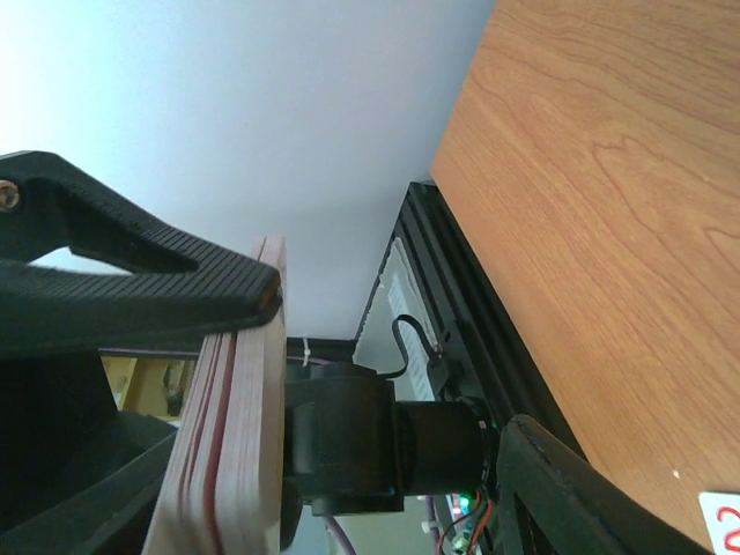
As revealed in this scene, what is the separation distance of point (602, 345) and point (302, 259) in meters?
0.411

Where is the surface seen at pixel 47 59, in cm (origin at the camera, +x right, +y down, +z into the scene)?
(-28.0, -18.9, 38.9)

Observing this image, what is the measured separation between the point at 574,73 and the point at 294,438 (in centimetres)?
27.5

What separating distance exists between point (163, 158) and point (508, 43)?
0.346 metres

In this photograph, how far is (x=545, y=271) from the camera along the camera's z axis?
0.921 ft

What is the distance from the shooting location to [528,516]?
7.9 centimetres

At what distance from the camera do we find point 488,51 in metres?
0.375

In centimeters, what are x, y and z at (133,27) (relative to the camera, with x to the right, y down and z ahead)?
(-20.3, -21.3, 38.3)

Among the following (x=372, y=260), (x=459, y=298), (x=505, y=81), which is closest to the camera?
(x=505, y=81)

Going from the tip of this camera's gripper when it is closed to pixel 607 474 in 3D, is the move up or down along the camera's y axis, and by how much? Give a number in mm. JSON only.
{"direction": "down", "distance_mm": 63}

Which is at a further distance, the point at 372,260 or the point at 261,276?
the point at 372,260

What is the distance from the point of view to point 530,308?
0.953 feet

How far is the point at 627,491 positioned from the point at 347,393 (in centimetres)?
15.1

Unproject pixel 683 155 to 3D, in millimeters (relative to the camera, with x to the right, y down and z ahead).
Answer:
(139, -54, 199)

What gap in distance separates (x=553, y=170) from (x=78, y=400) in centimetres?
27.0

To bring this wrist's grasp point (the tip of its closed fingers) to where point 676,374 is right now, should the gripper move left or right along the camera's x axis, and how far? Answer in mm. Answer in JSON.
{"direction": "right", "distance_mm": 130}

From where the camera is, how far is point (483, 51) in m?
0.381

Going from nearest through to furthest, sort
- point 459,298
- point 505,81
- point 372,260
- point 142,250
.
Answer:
point 142,250, point 505,81, point 459,298, point 372,260

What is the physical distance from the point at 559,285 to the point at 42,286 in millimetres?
255

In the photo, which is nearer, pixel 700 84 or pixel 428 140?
pixel 700 84

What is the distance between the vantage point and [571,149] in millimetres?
267

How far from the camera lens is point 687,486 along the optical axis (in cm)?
18.3

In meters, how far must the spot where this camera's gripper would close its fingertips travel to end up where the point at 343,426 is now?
0.176

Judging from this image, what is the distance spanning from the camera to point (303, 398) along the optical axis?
10.77 inches

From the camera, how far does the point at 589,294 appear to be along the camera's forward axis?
244mm

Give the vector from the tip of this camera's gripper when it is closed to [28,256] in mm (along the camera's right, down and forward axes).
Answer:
(-81, -39, 9)

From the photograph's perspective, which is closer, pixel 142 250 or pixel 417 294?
pixel 142 250
